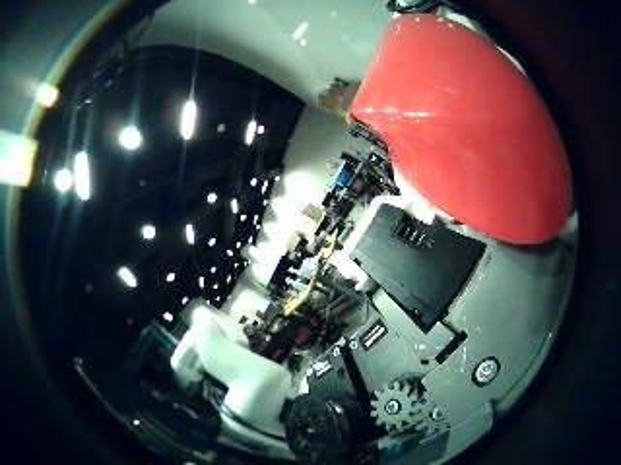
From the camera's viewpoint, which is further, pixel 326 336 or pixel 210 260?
pixel 210 260

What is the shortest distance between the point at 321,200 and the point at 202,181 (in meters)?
4.431

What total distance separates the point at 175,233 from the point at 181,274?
1755 millimetres

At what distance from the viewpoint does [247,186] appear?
5265mm

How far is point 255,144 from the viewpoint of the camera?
436.6 centimetres

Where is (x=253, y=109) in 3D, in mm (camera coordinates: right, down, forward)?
(-1599, -3497, 3353)

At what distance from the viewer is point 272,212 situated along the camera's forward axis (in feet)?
23.287

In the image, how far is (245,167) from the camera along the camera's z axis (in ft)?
15.163

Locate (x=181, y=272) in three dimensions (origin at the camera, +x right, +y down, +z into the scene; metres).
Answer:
(-4.344, 1.463, 3.930)

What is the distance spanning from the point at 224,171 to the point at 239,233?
3.377m

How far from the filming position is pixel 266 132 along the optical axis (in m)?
4.503

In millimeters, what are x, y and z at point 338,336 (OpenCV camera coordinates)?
(430, 1520, 1791)

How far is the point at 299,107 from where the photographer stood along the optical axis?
5.106 m

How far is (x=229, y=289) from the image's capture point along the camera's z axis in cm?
693.2

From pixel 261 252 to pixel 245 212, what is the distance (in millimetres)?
2327

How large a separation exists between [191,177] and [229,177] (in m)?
1.368

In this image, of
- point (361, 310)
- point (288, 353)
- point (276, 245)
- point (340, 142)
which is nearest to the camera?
point (361, 310)

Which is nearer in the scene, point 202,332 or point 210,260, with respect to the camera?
point 202,332

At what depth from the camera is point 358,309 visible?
1.839m

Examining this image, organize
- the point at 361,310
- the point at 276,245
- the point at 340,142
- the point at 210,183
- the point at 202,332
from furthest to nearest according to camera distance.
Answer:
the point at 276,245
the point at 340,142
the point at 210,183
the point at 361,310
the point at 202,332

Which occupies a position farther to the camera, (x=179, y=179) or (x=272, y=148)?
(x=272, y=148)

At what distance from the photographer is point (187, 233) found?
3.292 m

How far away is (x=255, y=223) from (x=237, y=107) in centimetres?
525.5
